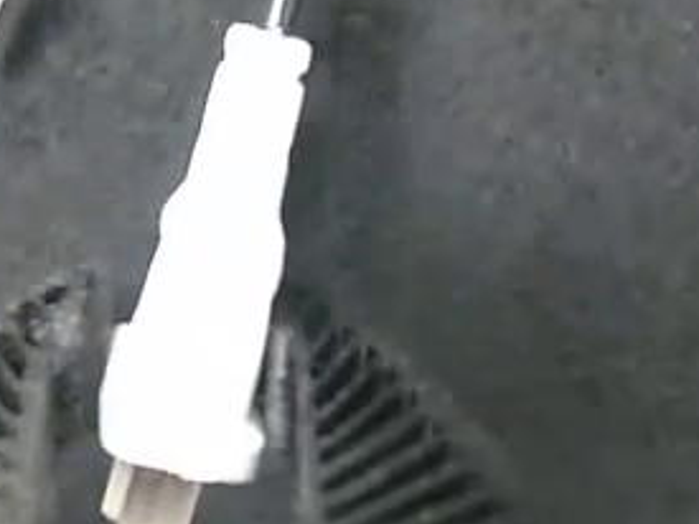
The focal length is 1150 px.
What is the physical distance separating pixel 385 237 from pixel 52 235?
36mm

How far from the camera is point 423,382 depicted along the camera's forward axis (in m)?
0.11

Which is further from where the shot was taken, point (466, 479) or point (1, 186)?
point (1, 186)

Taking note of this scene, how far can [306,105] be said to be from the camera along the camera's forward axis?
0.388 ft

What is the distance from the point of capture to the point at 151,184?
121 millimetres

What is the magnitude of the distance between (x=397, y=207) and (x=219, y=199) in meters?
0.02

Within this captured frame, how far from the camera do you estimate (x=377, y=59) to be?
0.383 ft

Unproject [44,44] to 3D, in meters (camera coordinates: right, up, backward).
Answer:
(-0.032, 0.022, -0.116)

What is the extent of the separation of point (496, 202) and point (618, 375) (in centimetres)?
2.4

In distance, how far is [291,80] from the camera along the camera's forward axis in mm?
111

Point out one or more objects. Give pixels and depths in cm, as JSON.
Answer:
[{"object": "white two-prong plug", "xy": [202, 225], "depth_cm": 11.2}]

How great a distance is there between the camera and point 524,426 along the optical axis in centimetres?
13.2

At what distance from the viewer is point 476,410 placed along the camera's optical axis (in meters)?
0.13

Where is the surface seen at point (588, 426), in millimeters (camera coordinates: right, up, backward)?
(26, -18, -131)

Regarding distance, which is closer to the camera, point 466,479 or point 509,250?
point 466,479

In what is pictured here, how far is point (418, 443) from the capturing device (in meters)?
0.10
